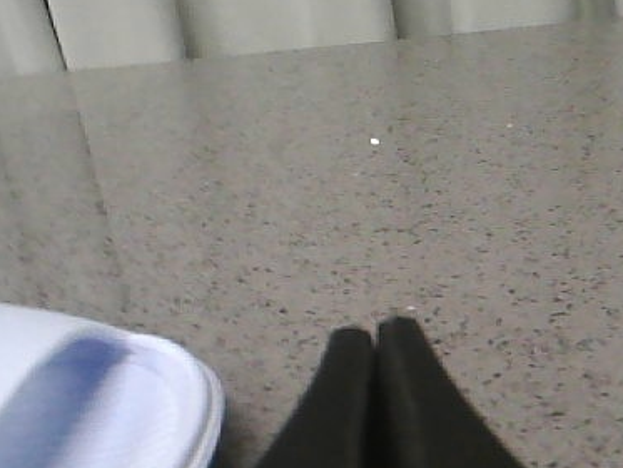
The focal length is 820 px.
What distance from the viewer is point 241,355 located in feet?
0.943

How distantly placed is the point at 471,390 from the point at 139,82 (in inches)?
16.81

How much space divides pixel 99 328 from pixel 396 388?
0.585ft

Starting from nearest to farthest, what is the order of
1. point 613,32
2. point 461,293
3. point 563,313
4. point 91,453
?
point 91,453 → point 563,313 → point 461,293 → point 613,32

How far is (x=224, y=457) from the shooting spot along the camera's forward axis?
246mm

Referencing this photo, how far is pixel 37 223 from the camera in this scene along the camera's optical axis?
412 mm

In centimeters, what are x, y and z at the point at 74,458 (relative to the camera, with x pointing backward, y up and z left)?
(-22.6, -5.8, 6.1)

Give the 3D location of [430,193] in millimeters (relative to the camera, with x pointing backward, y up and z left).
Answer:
(-372, 19, -54)

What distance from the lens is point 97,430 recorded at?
0.236 metres

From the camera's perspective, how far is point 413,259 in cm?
32.2

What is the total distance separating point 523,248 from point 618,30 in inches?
12.21

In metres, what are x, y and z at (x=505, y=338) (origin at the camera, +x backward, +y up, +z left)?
(-0.269, -0.034, -0.064)

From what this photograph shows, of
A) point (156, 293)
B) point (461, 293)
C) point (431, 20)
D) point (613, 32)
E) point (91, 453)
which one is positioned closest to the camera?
point (91, 453)

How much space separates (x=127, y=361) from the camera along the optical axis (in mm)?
256

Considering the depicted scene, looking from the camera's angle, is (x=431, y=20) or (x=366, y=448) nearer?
(x=366, y=448)

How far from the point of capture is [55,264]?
1.212ft

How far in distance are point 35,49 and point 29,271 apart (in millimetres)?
347

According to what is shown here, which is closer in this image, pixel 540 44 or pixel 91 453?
pixel 91 453

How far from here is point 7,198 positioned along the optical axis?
446 millimetres

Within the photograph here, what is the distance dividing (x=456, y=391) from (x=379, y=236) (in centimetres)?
25.1

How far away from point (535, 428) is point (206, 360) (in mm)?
114

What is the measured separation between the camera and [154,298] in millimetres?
330

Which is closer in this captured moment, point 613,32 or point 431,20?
point 613,32
